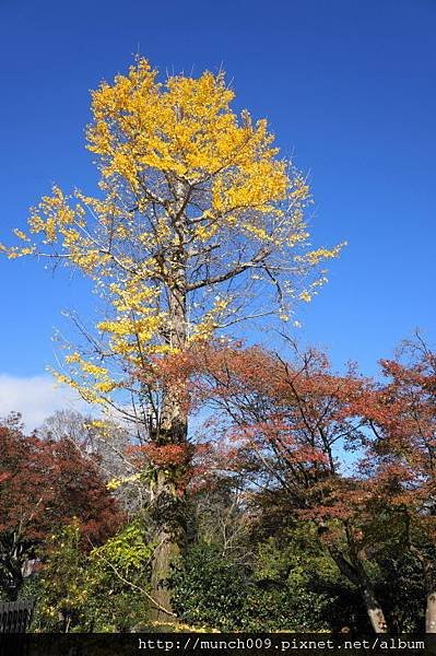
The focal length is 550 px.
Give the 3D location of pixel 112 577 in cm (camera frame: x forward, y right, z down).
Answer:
(892, -173, 407)

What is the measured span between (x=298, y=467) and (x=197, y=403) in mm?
1735

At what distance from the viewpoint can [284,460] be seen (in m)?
7.27

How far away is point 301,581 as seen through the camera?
870 centimetres

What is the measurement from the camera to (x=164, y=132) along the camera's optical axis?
9.57 m

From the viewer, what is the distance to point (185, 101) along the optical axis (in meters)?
9.98

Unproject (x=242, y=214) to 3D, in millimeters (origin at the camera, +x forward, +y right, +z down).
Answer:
(10344, 454, -2136)

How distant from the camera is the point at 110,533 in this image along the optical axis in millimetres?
13164

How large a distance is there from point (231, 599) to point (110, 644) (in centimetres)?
184

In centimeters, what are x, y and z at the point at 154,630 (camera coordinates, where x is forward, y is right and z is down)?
(775, -90, 428)

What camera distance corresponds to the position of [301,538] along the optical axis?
799cm

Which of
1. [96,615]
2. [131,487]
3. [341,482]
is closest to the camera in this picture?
[341,482]

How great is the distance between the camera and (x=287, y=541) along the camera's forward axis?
910 cm

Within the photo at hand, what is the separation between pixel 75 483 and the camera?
44.7 ft

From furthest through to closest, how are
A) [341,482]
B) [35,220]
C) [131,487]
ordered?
[131,487]
[35,220]
[341,482]

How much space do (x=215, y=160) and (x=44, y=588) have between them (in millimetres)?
7670

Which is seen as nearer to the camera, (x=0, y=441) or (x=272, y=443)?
(x=272, y=443)

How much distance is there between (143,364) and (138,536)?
2.98m

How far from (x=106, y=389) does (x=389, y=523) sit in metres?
5.09

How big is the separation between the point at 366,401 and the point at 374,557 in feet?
9.83

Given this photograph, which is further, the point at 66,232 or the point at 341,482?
the point at 66,232

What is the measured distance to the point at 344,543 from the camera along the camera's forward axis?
7355 mm

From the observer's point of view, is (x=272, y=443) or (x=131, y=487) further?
(x=131, y=487)
